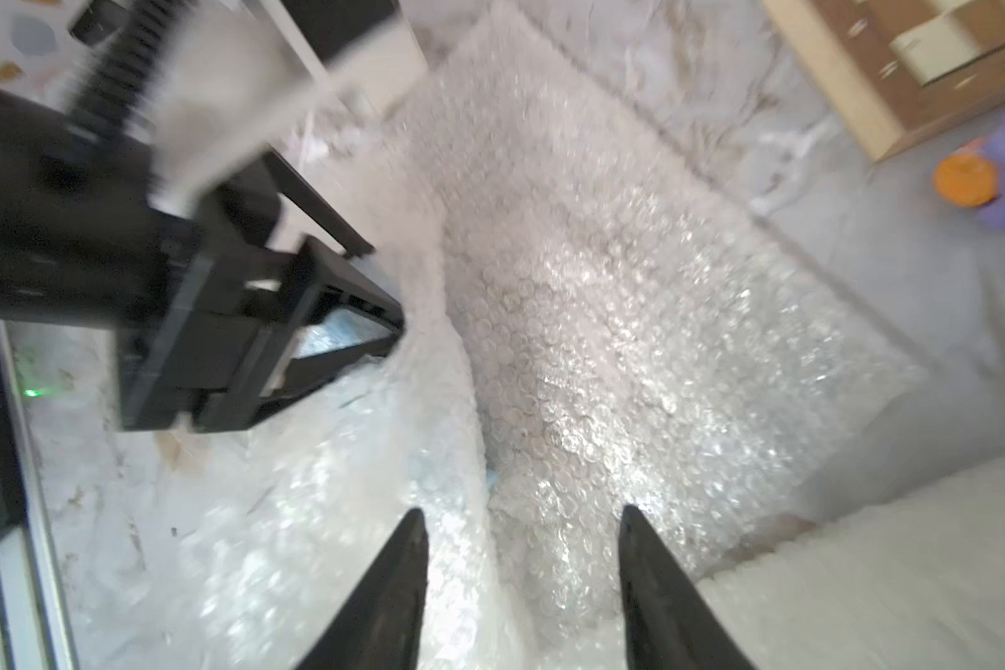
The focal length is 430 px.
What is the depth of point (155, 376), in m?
0.119
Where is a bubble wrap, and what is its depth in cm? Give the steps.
Pixel: (677, 369)
Edge pixels: (397, 115), (748, 529)
Apparent span = √((748 - 397)² + (529 - 115)²) = 543 px
True span ≈ 30.4 cm
Distance = focal length · true span / apparent span = 430 · 30.4 / 543 = 24.1 cm
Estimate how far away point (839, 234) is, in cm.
21.8
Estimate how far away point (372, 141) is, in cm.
29.6
